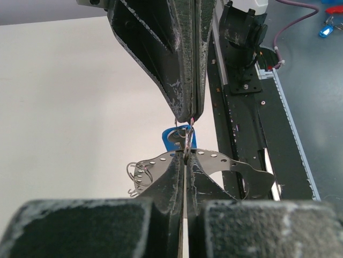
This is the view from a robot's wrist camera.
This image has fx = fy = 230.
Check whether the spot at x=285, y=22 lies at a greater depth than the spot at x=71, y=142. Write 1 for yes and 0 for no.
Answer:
1
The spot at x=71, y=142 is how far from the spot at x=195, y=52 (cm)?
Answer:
44.7
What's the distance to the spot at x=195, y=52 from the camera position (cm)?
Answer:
11.9
